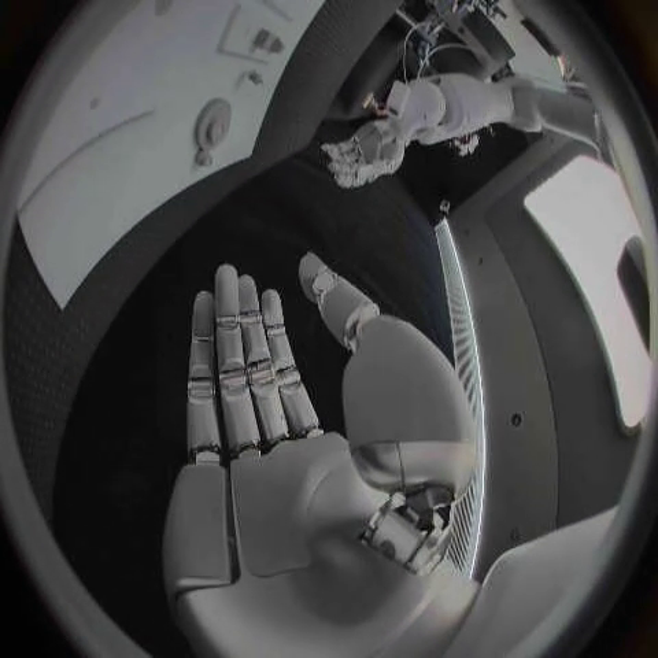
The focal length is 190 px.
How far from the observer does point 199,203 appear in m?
0.267

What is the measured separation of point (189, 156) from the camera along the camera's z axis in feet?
0.547

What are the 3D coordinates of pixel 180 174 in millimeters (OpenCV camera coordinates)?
(-194, -167, 171)

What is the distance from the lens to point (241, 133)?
0.784 ft

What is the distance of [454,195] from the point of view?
2.199 metres

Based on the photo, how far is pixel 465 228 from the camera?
198.9 centimetres

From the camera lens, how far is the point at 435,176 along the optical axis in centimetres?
218.9

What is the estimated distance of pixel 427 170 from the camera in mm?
2211

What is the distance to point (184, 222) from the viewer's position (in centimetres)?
25.2

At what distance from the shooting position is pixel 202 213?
0.293 metres
